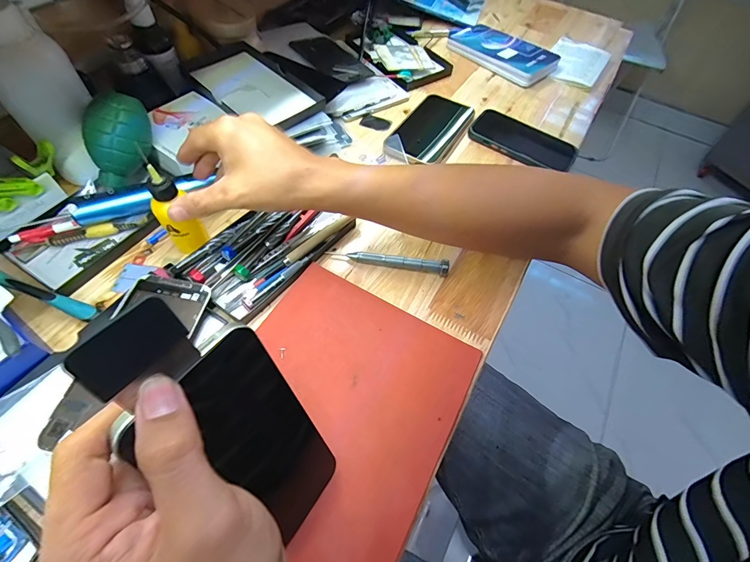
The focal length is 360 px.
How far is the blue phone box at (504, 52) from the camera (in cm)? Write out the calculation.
Opposite edges: (451, 31), (549, 74)
Real size across the line of sight ≈ 19.4 cm
Apparent size = √((549 − 451)² + (74 − 31)²) = 107 px
Distance = focal length × real size / apparent size = 360 × 19.4 / 107 = 65.3 cm
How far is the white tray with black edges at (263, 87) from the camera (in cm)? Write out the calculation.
Opposite edges: (185, 66), (325, 104)
Real size across the line of sight ≈ 19.3 cm
Apparent size = √((325 − 185)² + (104 − 66)²) = 145 px
Distance = focal length × real size / apparent size = 360 × 19.3 / 145 = 47.9 cm
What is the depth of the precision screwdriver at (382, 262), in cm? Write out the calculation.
Opposite edges: (328, 254), (449, 266)
Real size across the line of sight ≈ 13.1 cm
Apparent size = √((449 − 328)² + (266 − 254)²) = 122 px
Distance = focal length × real size / apparent size = 360 × 13.1 / 122 = 38.7 cm
